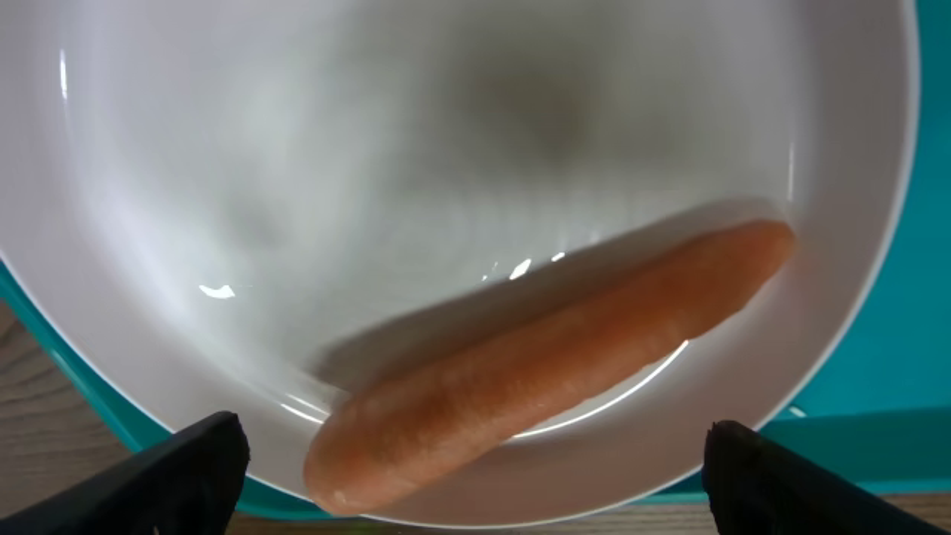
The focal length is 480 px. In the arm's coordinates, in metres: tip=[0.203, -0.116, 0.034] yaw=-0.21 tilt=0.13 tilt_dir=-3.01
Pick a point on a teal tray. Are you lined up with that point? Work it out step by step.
Teal tray: at (872, 433)
Where the gripper would land: (482, 380)
Error right in the image ≈ 0.103 m
Error up in the image ≈ -0.025 m
Image right, in the arm's axes = (cos(yaw), sin(yaw)) = (cos(-0.21), sin(-0.21)) = (0.978, -0.208)
Image up, in the arm's axes = (-sin(yaw), cos(yaw)) = (0.208, 0.978)
Move = error right * image right + error up * image up = 0.103 * (0.978, -0.208) + (-0.025) * (0.208, 0.978) = (0.096, -0.046) m
Target = tip + move = (0.203, -0.116) + (0.096, -0.046) = (0.299, -0.162) m
Length of the move = sqrt(0.096^2 + (-0.046)^2) = 0.106 m
Lined up (within 0.02 m)? 0.106 >= 0.02, so no
